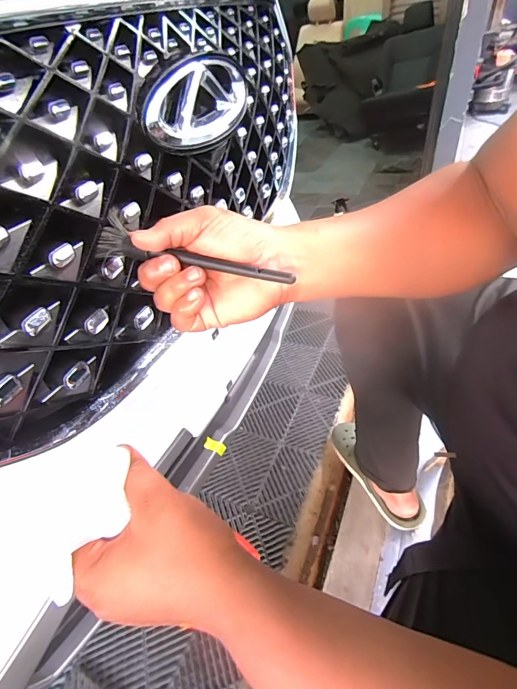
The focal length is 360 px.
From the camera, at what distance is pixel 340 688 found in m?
0.186

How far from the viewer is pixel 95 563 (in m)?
0.220

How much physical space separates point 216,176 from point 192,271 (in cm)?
24.0

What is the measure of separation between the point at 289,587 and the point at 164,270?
0.251 metres

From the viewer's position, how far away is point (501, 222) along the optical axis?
0.312m

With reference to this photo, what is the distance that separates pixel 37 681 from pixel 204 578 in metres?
0.428

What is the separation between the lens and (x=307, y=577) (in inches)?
31.50

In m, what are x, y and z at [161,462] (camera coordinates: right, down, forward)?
(-0.137, 0.166, 0.501)

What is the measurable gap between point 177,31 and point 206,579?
0.531 m

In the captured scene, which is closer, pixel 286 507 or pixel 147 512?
pixel 147 512

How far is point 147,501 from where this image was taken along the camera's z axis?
0.226 meters

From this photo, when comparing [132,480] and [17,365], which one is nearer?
[132,480]

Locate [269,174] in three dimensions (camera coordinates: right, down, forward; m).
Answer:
(0.021, -0.322, 0.674)

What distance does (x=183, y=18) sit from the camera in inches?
16.07

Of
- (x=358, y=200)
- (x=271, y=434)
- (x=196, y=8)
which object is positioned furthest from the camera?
(x=358, y=200)

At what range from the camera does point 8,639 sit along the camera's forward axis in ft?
1.357

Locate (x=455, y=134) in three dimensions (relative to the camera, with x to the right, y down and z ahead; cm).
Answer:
(88.3, -94.4, 159.8)

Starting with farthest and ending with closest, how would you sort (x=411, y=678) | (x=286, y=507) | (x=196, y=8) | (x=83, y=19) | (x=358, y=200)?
(x=358, y=200) > (x=286, y=507) > (x=196, y=8) > (x=83, y=19) > (x=411, y=678)

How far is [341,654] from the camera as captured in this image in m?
0.199

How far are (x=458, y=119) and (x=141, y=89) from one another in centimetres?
174.2

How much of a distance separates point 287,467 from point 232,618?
0.782m

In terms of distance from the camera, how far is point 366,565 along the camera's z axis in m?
0.772

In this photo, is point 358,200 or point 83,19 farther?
point 358,200
